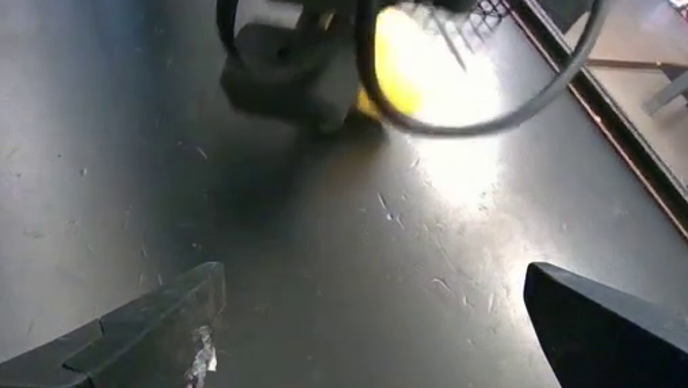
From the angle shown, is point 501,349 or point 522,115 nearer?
point 501,349

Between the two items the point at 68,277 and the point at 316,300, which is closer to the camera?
the point at 68,277

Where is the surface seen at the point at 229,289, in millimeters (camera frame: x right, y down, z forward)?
(-59, 49, 225)

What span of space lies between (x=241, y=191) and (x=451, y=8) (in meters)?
0.15

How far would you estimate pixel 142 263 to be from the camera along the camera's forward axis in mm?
215

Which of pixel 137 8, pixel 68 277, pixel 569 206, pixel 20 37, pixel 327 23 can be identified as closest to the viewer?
pixel 68 277

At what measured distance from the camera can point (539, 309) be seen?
0.10m

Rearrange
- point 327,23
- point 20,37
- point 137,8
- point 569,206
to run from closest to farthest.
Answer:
1. point 327,23
2. point 20,37
3. point 137,8
4. point 569,206

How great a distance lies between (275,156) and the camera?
0.28 m

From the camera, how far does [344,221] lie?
277 mm

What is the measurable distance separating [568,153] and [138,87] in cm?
38.2

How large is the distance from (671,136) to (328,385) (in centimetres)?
329.2

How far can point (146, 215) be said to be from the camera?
230 mm

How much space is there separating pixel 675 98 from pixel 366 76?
359.1 cm

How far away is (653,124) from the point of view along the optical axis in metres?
2.73

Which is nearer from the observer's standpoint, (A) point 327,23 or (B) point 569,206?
(A) point 327,23

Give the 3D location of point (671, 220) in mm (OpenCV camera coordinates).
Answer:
(335, 27, 442)

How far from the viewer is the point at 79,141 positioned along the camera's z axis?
237 mm

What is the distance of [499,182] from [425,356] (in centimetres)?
17.3

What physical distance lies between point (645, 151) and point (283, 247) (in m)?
0.42

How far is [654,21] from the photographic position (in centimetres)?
350.5

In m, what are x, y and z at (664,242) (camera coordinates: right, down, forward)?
(0.310, 0.047, 0.417)

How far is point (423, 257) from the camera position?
0.29 metres
